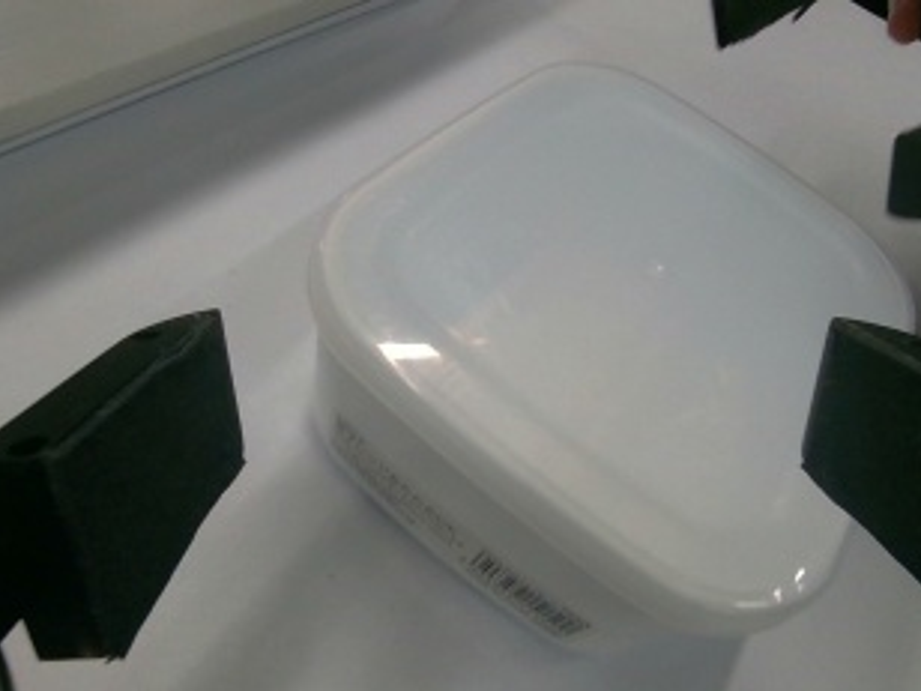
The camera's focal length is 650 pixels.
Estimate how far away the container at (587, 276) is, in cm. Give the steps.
True size ~ 11.2 cm
Opposite edges: (368, 182), (841, 538)
Size in pixels = sqrt((841 - 368)**2 + (538 - 182)**2) = 592 px
Depth = focal length * true size / size in pixels = 650 * 11.2 / 592 = 12.3 cm
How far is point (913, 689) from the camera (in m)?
0.176
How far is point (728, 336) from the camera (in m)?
0.137
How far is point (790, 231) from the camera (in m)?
0.160
